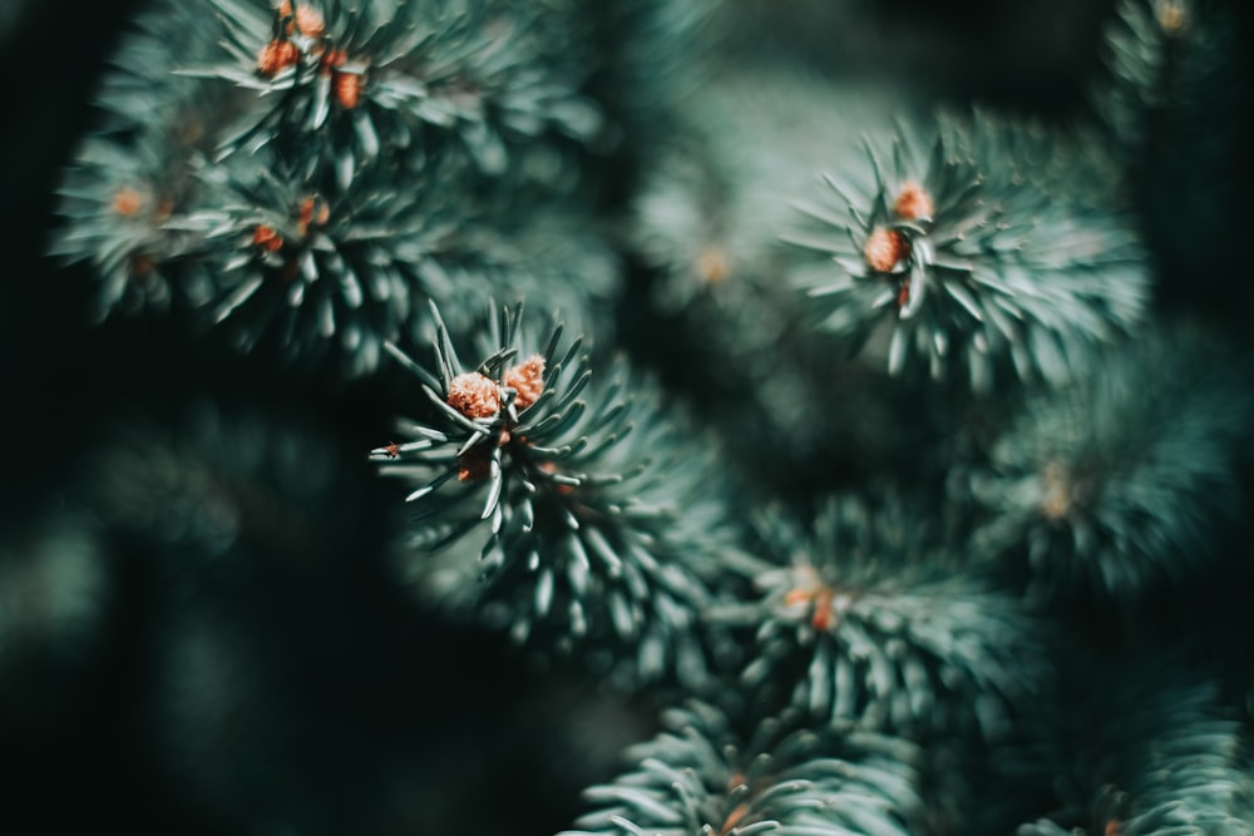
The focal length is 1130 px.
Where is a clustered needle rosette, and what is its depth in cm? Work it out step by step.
Location: (568, 501)
Endpoints: (437, 313), (707, 674)
Apparent size = √((707 - 437)² + (674 - 313)²) = 451 px
Real size ≈ 7.5 cm
Distance = focal length · real size / apparent size = 1130 · 7.5 / 451 = 18.8 cm
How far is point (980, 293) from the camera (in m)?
0.19
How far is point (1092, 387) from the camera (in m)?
0.21
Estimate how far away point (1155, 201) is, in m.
0.23
